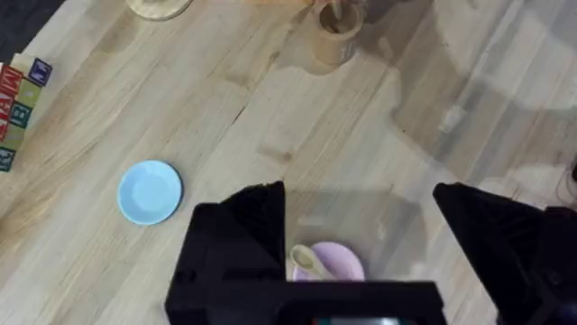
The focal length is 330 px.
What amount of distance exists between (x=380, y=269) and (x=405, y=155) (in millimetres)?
139

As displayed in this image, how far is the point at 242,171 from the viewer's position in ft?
1.341

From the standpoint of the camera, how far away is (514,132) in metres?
0.402

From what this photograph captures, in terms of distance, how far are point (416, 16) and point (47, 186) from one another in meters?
0.528

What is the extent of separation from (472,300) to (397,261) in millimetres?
91

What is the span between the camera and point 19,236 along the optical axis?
40.6cm

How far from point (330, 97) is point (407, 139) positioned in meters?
0.110

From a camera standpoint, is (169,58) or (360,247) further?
(169,58)

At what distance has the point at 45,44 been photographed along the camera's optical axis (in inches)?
18.02

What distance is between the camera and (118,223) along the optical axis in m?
0.403

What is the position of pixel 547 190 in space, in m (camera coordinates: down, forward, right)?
(0.029, 0.387, 0.309)

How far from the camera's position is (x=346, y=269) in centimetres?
37.4

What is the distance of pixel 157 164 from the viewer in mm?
404

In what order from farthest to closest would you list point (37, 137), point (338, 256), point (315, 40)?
point (37, 137), point (315, 40), point (338, 256)

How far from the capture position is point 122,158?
420 mm

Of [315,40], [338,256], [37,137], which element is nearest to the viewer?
[338,256]

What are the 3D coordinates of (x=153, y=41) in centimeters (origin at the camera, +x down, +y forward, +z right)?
(-17.1, 45.1, -18.2)

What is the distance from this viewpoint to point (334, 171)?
0.403m

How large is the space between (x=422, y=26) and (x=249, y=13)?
0.234 meters

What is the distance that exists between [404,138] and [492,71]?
0.146m

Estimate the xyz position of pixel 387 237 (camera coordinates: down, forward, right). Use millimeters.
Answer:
(84, 385, 119)

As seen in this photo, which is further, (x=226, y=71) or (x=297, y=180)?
(x=226, y=71)

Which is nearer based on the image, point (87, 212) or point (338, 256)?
point (338, 256)
